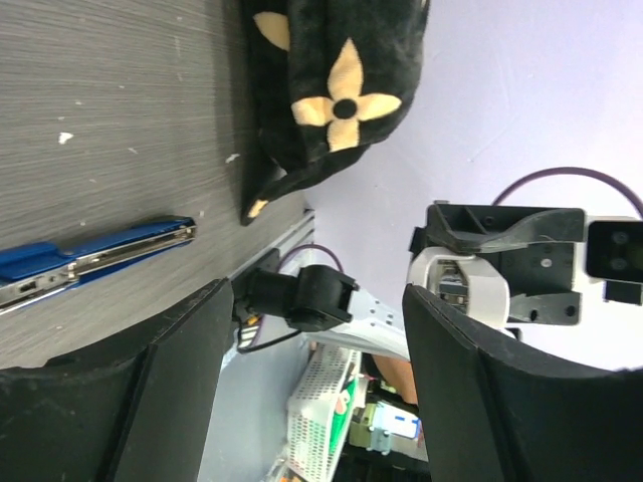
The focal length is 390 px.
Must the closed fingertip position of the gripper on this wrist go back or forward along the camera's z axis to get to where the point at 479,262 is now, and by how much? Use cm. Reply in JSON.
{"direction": "forward", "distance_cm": 4.9}

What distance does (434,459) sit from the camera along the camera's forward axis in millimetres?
106

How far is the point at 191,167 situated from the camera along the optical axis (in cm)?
41.3

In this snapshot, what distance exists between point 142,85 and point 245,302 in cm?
31.7

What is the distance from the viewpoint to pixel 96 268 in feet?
0.919

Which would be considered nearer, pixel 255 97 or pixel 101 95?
pixel 101 95

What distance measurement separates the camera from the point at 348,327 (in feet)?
1.737

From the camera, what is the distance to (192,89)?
397 mm

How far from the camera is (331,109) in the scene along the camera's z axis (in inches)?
18.13

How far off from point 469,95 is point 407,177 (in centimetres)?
18.1

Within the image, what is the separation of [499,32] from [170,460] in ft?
2.498

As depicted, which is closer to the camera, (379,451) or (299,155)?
(299,155)

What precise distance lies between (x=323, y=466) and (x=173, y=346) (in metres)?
0.880

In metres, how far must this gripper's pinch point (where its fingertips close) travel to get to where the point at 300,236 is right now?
0.651

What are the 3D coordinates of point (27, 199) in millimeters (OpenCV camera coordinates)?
(-189, -28, 250)

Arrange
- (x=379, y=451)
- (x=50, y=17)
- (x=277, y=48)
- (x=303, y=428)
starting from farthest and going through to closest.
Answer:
(x=379, y=451)
(x=303, y=428)
(x=277, y=48)
(x=50, y=17)

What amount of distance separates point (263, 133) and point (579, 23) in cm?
52.8

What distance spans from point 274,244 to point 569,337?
2.036 feet

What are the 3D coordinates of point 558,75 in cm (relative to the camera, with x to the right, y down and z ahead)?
(39.0, -27.6, 64.4)

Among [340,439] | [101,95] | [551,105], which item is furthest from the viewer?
[340,439]

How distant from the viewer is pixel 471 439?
0.080 meters

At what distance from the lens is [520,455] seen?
65mm

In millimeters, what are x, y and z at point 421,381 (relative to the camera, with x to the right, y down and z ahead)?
(30, 42, 120)

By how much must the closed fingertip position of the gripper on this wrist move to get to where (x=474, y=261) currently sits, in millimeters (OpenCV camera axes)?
(80, -7, 51)

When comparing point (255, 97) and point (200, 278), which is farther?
point (255, 97)

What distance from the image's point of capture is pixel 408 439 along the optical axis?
176.09 inches

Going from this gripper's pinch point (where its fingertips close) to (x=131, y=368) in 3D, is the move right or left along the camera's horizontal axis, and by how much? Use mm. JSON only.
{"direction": "left", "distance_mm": 32}
